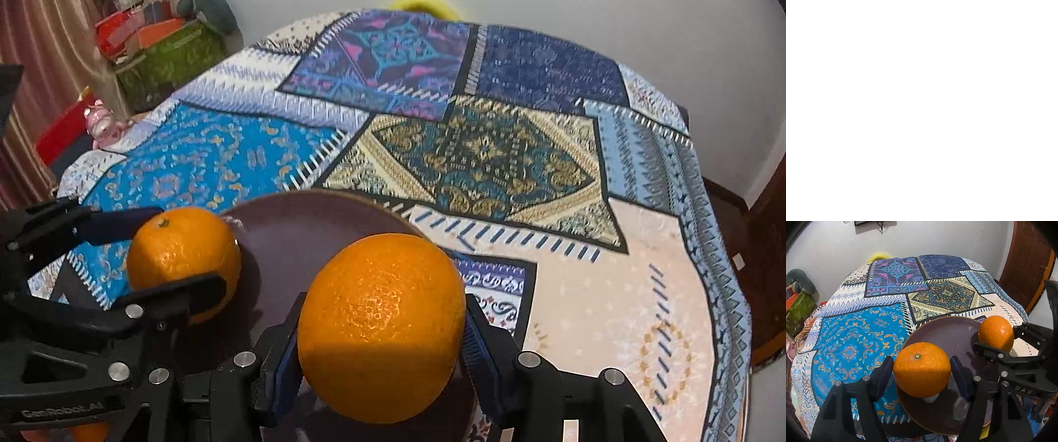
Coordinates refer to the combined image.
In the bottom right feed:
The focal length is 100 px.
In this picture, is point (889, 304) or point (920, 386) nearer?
point (920, 386)

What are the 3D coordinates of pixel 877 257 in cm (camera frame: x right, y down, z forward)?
(-47.1, -76.5, 83.3)

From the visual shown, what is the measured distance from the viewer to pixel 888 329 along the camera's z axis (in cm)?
19.8

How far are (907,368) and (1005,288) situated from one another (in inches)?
86.88

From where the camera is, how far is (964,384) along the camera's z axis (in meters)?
0.071

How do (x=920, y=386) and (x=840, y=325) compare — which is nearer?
(x=920, y=386)

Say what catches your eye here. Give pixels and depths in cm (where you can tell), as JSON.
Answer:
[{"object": "patchwork tablecloth", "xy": [857, 330], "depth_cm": 19.5}, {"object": "stem-up orange", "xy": [922, 369], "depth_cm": 9.2}, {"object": "brown wooden door", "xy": [1027, 267]}, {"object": "dark plate", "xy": [944, 330], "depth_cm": 17.7}]

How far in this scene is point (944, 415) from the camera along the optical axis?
10.7 centimetres

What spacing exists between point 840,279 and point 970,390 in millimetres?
1380

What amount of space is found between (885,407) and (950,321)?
6.91 inches

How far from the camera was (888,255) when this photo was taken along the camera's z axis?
0.856 metres

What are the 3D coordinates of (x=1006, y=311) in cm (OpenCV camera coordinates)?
(25.3, -5.8, 23.5)

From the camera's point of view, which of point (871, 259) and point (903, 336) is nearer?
point (903, 336)

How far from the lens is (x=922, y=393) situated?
92 millimetres

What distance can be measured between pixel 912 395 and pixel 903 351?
0.171ft

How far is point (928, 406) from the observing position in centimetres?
11.5

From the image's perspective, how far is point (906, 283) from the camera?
1.045 feet

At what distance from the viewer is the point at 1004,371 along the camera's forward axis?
0.071 meters
